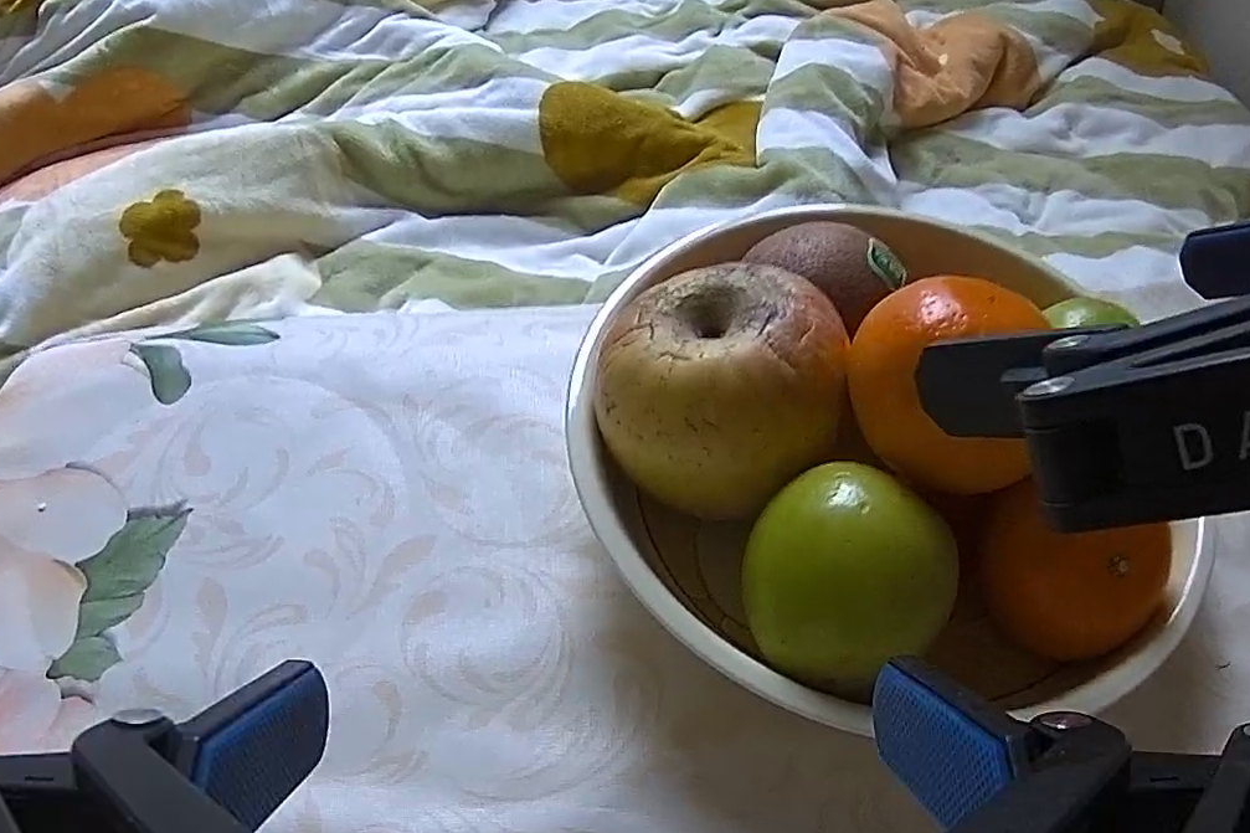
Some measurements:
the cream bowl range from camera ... 9 in.
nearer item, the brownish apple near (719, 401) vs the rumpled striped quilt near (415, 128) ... The brownish apple.
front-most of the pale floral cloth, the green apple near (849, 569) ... The green apple.
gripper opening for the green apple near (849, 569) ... 2 in.
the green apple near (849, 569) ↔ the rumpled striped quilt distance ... 23 in.
